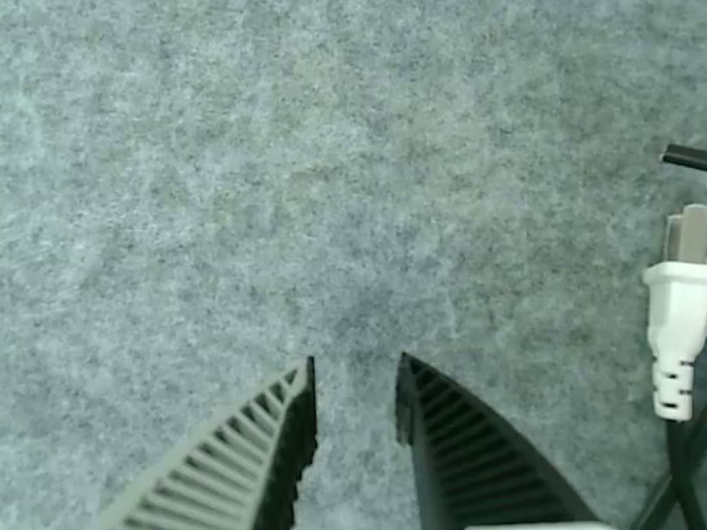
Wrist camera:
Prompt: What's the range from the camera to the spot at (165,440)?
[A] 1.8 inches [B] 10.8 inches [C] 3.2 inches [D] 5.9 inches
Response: D

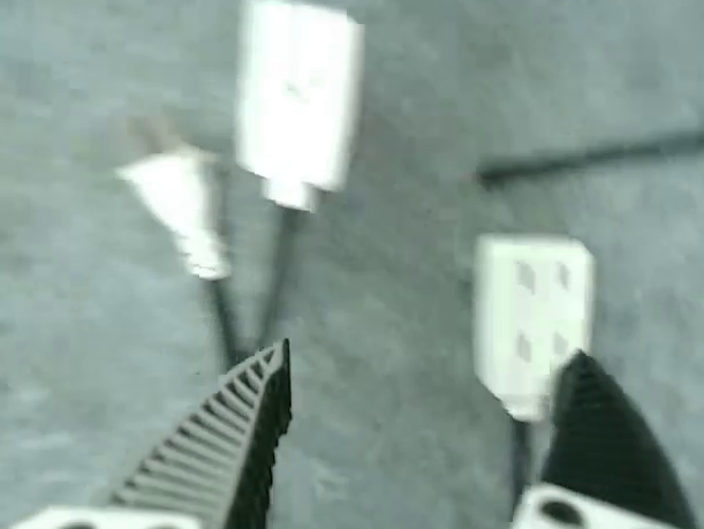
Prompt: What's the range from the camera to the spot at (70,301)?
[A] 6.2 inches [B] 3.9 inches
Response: A

